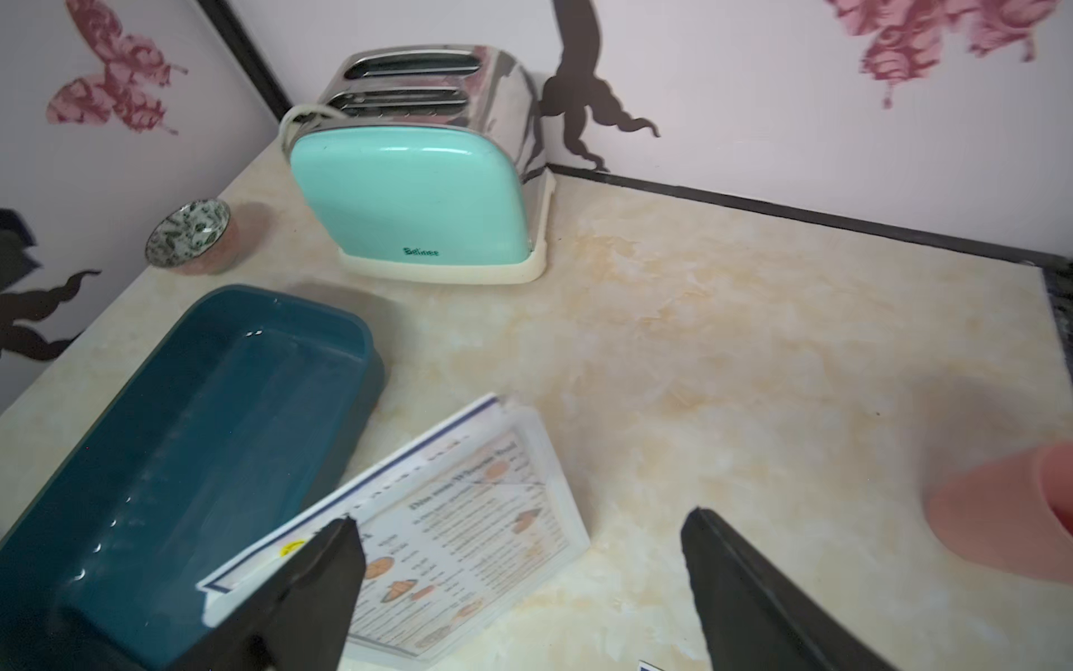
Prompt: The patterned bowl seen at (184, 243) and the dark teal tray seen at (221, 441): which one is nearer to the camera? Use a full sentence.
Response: When the patterned bowl seen at (184, 243) and the dark teal tray seen at (221, 441) are compared by distance to the camera, the closer is the dark teal tray.

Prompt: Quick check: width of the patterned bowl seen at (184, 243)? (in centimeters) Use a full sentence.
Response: Edge to edge, the patterned bowl seen at (184, 243) spans 13.1 cm.

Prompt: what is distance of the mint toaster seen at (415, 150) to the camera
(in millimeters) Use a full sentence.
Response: Seen from the camera, the mint toaster seen at (415, 150) lies at a depth of 343 mm.

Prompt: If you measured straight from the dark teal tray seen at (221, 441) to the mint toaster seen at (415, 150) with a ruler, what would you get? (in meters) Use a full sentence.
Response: The dark teal tray seen at (221, 441) and the mint toaster seen at (415, 150) sit about 0.370 m from each other.

